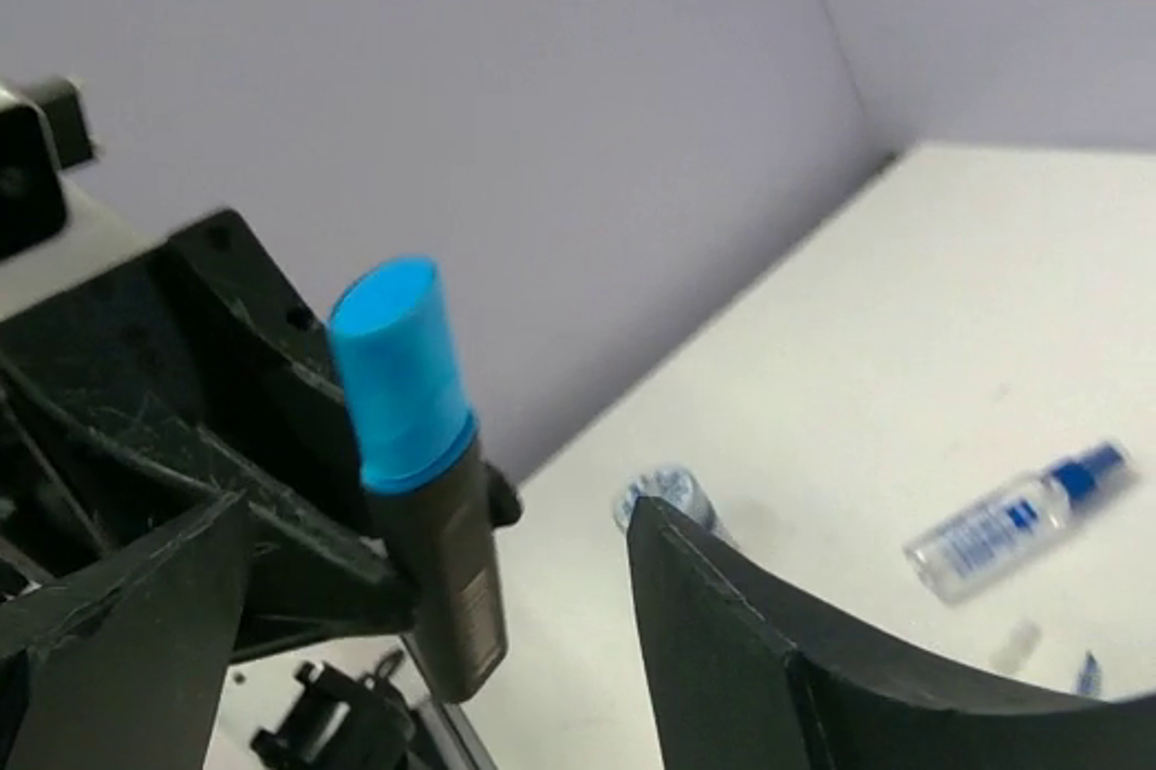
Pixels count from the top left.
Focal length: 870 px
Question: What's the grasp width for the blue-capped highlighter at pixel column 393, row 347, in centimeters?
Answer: 2.3 cm.

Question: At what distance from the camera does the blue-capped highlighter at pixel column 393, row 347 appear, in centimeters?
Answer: 13.7 cm.

